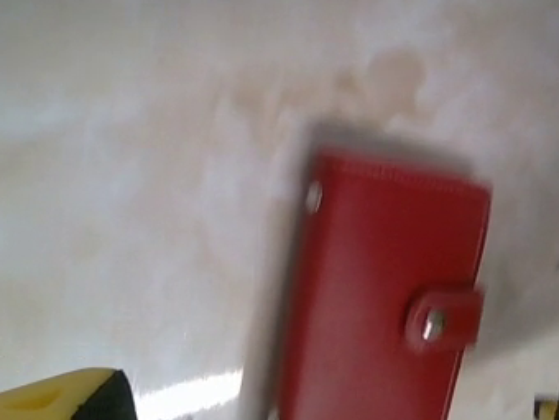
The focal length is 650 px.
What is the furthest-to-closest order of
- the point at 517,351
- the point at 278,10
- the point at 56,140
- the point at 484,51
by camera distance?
the point at 517,351, the point at 484,51, the point at 278,10, the point at 56,140

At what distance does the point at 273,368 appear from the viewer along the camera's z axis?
0.728 feet

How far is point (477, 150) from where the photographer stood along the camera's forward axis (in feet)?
0.820

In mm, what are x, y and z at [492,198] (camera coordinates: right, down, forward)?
(87, -5, 257)

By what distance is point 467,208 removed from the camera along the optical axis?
0.231 metres

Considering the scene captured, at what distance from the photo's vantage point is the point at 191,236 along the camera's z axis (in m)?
0.200

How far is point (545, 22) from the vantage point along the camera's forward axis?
0.257 metres

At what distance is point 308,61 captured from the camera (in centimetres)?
20.8

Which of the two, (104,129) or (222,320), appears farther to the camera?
(222,320)

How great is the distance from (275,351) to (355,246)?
0.150ft

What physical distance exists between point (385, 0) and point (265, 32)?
1.89 inches

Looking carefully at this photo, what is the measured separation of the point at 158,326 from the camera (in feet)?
0.658

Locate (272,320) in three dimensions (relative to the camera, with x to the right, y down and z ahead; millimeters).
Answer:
(-2, 36, 219)

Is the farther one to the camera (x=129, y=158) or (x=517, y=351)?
(x=517, y=351)

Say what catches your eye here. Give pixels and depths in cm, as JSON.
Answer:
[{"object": "card holder", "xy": [378, 318], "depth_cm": 21.7}]

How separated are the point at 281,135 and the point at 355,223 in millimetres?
37

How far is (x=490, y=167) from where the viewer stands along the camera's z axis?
255mm

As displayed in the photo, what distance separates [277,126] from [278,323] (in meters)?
0.066
